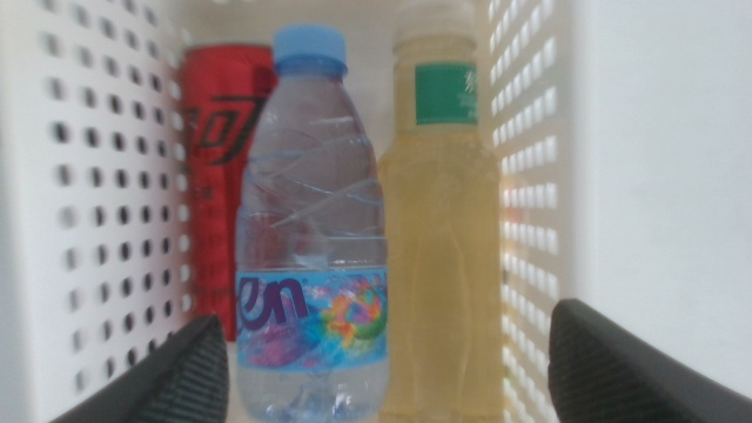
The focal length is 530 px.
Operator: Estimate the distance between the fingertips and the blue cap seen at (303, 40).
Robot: Around 5.7 inches, I'd say.
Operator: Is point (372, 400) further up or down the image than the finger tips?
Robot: In the image, point (372, 400) appears further down.
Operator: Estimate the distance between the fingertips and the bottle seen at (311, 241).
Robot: Around 3.6 inches, I'd say.
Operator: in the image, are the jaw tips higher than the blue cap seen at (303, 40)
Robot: No.
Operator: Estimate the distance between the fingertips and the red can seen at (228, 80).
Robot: Around 6.8 inches, I'd say.
